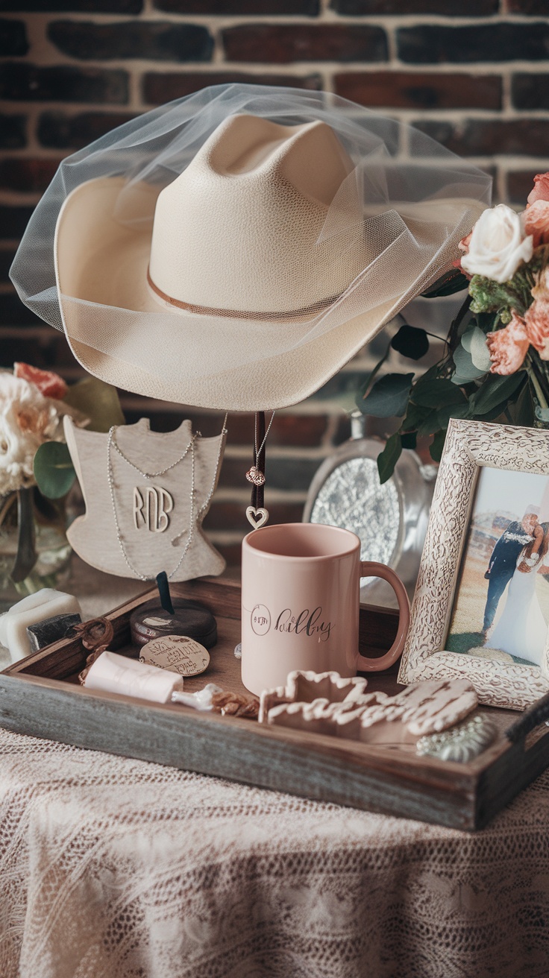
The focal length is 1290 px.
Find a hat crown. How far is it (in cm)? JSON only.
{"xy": [253, 220], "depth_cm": 87.3}
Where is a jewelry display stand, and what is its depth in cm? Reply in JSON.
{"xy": [145, 499], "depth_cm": 97.3}
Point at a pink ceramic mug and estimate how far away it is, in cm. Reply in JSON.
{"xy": [306, 604], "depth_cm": 82.4}
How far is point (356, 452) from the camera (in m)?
1.142
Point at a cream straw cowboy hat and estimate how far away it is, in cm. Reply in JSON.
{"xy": [243, 241], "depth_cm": 87.3}
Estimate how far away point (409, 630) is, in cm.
87.2
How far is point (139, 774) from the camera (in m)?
0.777
